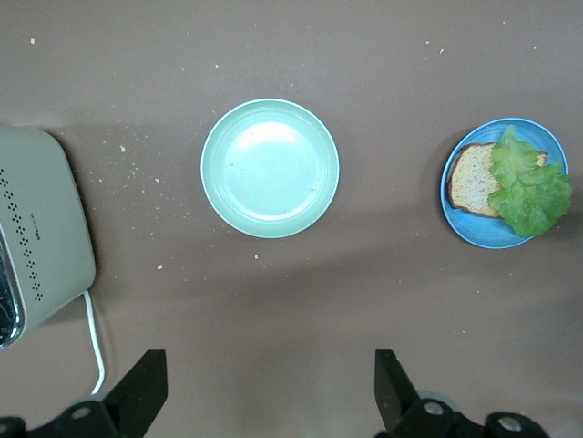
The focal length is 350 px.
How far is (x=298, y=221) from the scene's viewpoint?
0.53 m

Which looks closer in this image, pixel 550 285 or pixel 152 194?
pixel 152 194

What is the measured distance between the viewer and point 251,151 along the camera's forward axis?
1.696 ft

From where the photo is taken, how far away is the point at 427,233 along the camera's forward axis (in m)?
0.56

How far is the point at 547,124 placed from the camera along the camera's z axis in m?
0.54

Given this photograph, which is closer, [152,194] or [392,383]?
[392,383]

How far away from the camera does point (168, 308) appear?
1.845ft

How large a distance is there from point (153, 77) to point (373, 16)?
32.3 cm

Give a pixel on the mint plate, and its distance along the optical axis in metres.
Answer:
[271,168], 0.524 metres

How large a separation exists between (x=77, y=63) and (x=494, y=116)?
609 millimetres

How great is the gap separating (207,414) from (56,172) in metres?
0.45

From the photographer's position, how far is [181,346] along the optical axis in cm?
57.6

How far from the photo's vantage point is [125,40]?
1.583ft

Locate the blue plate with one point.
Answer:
(496, 233)

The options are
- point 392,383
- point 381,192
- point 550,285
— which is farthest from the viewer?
point 550,285

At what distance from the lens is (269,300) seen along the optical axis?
22.41 inches

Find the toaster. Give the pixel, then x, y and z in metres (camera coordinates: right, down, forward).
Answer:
(36, 237), at (-0.296, 0.017, 0.403)

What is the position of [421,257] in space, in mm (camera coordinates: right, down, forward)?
(206, 56, 571)

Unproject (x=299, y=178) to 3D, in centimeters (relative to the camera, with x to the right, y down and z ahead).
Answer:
(0.7, -6.6, 52.9)

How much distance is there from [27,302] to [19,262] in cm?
4.4
